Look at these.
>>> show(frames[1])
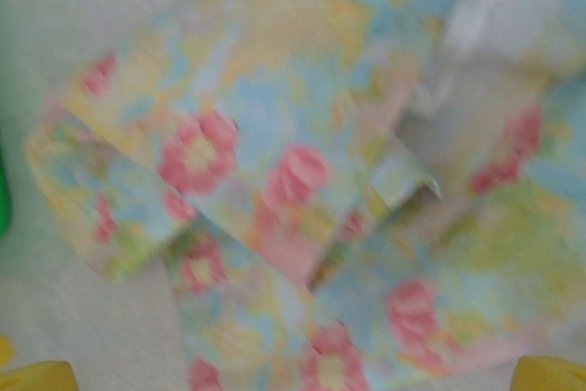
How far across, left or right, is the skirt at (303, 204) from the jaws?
Right 0.6 cm.

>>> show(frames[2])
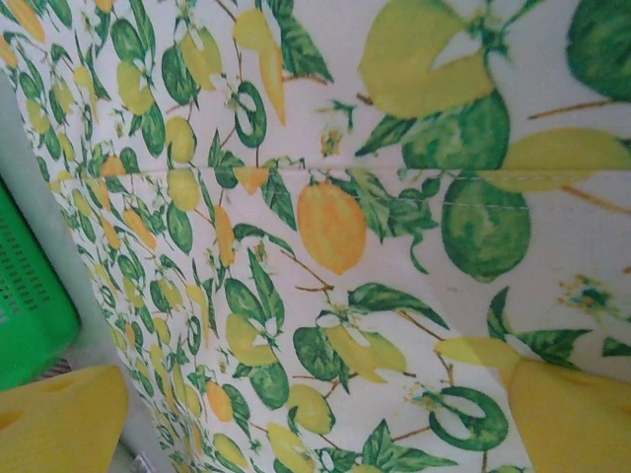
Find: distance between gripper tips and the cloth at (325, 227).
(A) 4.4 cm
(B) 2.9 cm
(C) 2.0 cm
A

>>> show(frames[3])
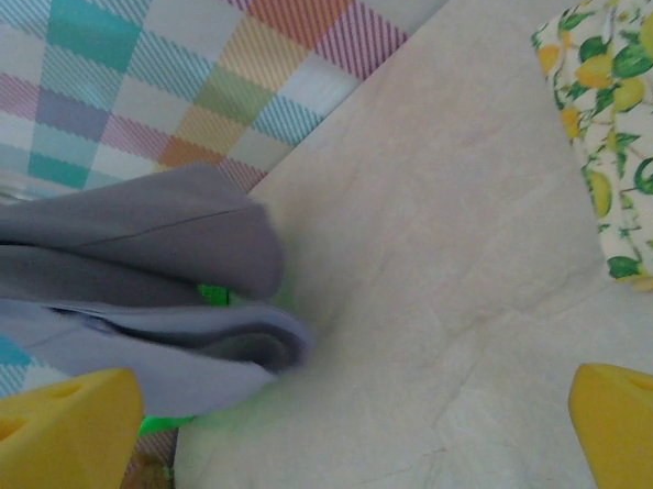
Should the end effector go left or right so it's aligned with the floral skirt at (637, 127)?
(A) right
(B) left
A

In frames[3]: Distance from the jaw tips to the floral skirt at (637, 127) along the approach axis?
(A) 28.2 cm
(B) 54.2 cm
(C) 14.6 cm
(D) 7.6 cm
C

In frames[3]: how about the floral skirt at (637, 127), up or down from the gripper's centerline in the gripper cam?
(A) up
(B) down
A

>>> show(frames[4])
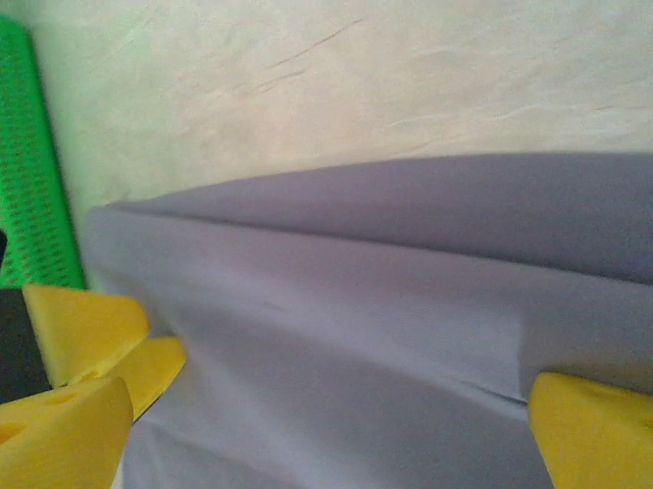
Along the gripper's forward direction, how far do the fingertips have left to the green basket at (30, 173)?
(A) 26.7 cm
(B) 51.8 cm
A

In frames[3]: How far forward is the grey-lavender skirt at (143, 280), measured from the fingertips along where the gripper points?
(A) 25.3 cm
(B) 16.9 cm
A

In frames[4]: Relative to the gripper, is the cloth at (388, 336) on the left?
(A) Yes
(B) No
B

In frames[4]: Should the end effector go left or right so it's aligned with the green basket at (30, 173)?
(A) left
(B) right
A

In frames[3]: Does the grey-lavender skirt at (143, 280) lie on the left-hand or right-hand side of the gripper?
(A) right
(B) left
B

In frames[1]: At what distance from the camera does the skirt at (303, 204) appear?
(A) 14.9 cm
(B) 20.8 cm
B

